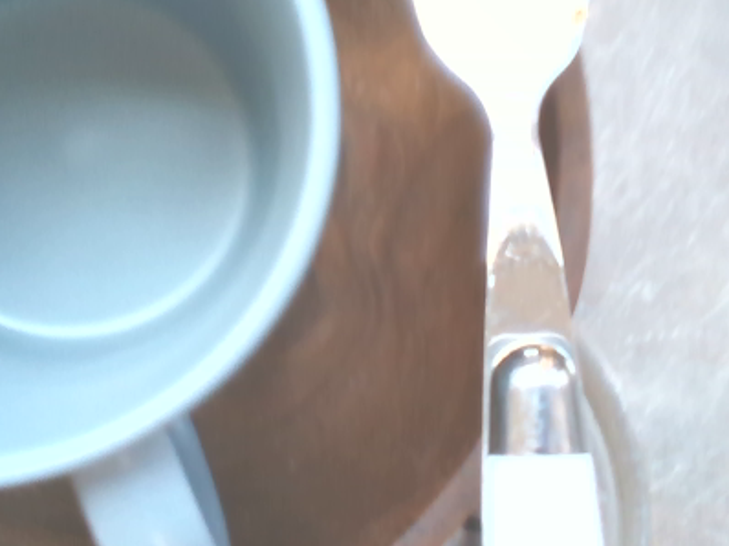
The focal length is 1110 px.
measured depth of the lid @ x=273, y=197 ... No lid in this image.
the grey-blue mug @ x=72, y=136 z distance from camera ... 18.2 centimetres.
